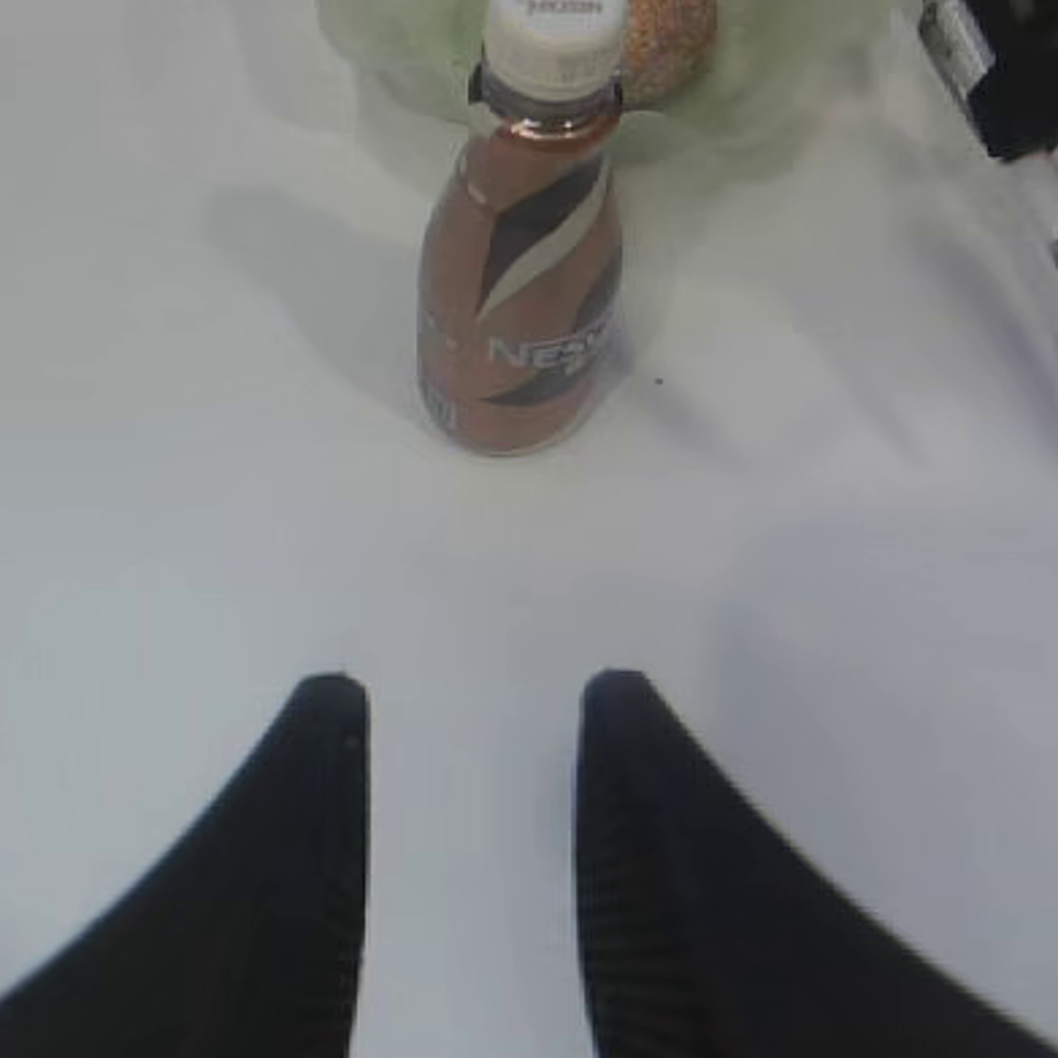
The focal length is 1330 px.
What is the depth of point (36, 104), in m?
0.501
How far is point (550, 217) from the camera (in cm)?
33.7
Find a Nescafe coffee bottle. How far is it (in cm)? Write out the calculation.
Pixel: (520, 247)
Opposite edges: (444, 193), (616, 214)
Size in the image = √((616 − 444)² + (214 − 193)²) = 173 px
Real size ≈ 4.6 cm
Depth = focal length × real size / size in the image = 1330 × 4.6 / 173 = 35.4 cm
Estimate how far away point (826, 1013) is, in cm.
6.9
